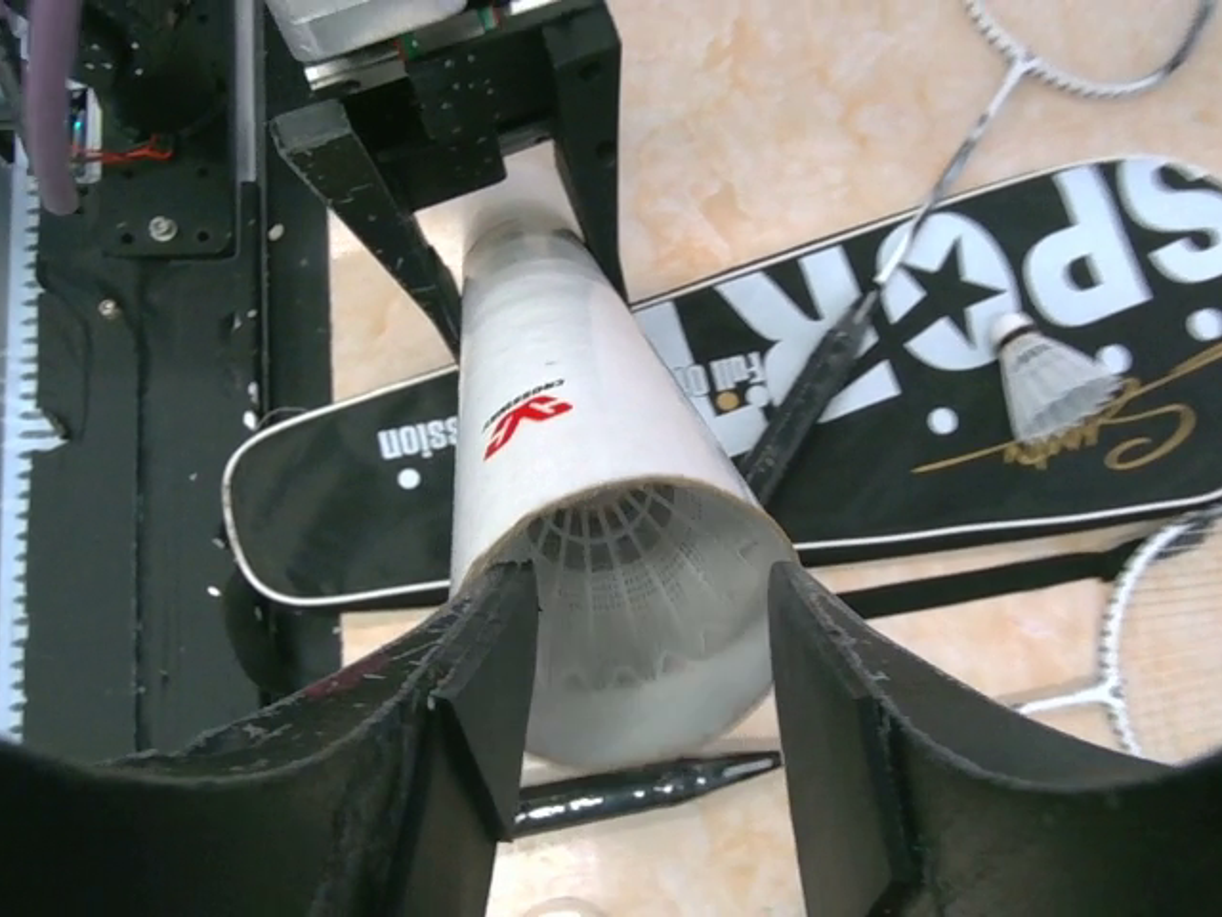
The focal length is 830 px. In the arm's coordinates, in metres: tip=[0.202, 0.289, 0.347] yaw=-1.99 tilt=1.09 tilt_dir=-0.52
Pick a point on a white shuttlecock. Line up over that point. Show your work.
White shuttlecock: pixel (1058, 383)
Where the gripper would land: (617, 590)
Offset right in the image ≈ 0.282 m
Offset up in the image ≈ 0.132 m
Image right, in the arm's axes = (cos(yaw), sin(yaw)) = (cos(-1.99), sin(-1.99)) = (-0.407, -0.913)
Image up, in the arm's axes = (-sin(yaw), cos(yaw)) = (0.913, -0.407)
Move = offset right × image right + offset up × image up = 0.282 × (-0.407, -0.913) + 0.132 × (0.913, -0.407) = (0.006, -0.311) m
New position = tip + move = (0.202, 0.289) + (0.006, -0.311) = (0.208, -0.022) m
Length of the move = √(0.006² + (-0.311)²) = 0.311 m
Already lined up (within 0.02 m)? 0.311 ≥ 0.02, so no
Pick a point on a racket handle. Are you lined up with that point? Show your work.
Racket handle: pixel (766, 463)
Where the gripper would land: (617, 590)
Offset right in the image ≈ 0.118 m
Offset up in the image ≈ 0.087 m
Image right, in the arm's axes = (cos(yaw), sin(yaw)) = (cos(-1.99), sin(-1.99)) = (-0.407, -0.913)
Image up, in the arm's axes = (-sin(yaw), cos(yaw)) = (0.913, -0.407)
Move = offset right × image right + offset up × image up = 0.118 × (-0.407, -0.913) + 0.087 × (0.913, -0.407) = (0.031, -0.143) m
New position = tip + move = (0.202, 0.289) + (0.031, -0.143) = (0.233, 0.146) m
Length of the move = √(0.031² + (-0.143)²) = 0.146 m
Lined up (within 0.02 m)? 0.146 ≥ 0.02, so no
